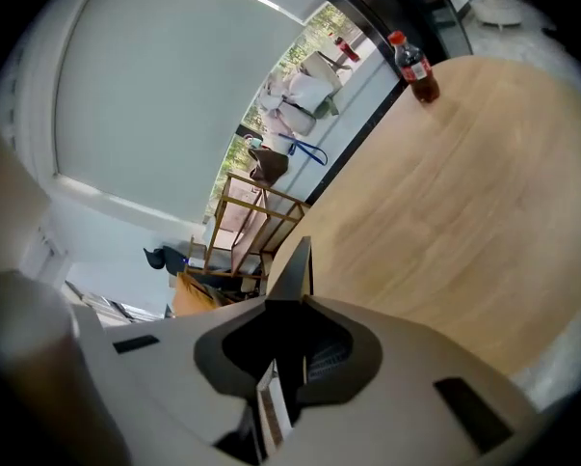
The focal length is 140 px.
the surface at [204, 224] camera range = 1296 millimetres
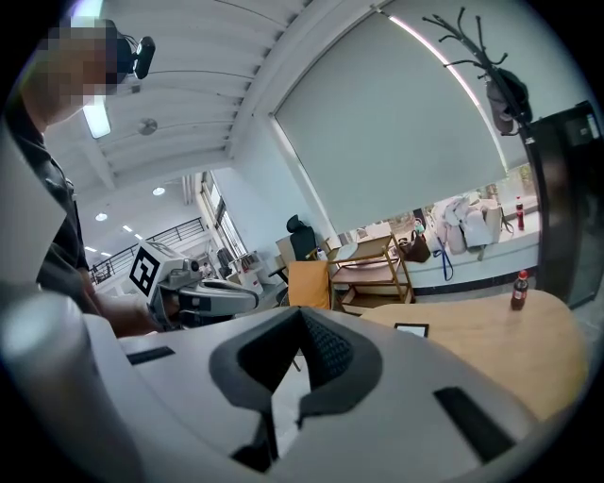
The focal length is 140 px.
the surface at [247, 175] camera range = 2104 millimetres
